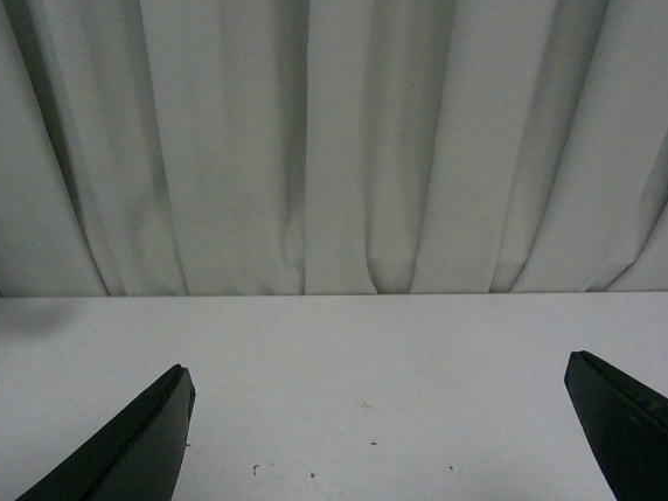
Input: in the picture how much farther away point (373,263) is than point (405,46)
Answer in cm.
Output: 12.3 cm
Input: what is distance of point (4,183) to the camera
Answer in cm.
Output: 46.3 cm
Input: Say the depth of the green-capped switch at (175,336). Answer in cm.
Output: green-capped switch not visible
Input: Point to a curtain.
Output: (321,130)
